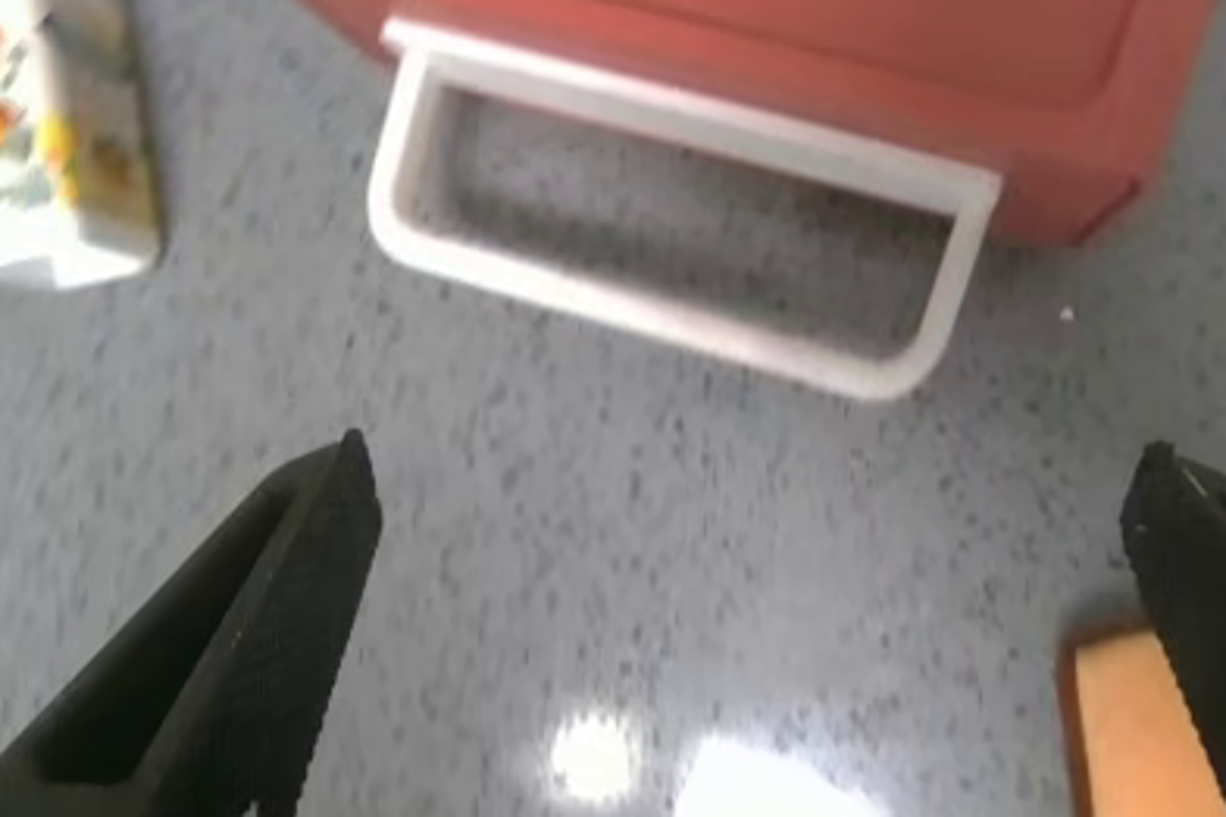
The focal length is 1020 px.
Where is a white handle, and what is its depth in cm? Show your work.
Location: (461, 61)
Edges: (381, 142), (961, 294)
Apparent size = √((961 − 381)² + (294 − 142)²) = 600 px
True size ≈ 14.9 cm
Depth = focal length × true size ÷ apparent size = 1020 × 14.9 ÷ 600 = 25.3 cm
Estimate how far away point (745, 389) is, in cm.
28.8
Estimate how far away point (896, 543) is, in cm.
28.4
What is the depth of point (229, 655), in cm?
7.9
